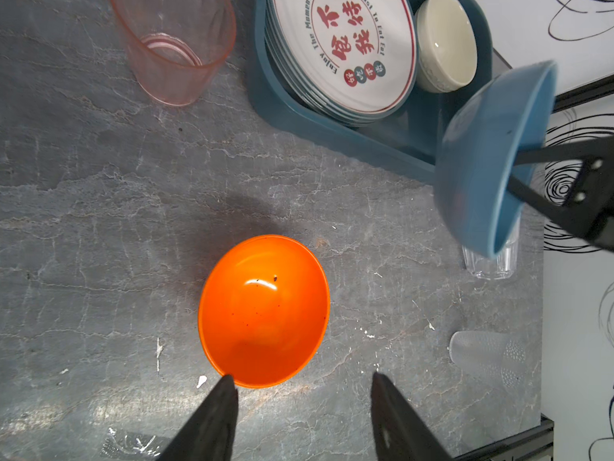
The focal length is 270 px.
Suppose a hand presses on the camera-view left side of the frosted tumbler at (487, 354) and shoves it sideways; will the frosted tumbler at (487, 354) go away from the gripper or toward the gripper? away from the gripper
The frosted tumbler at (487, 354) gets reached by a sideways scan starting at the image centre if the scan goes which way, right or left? right
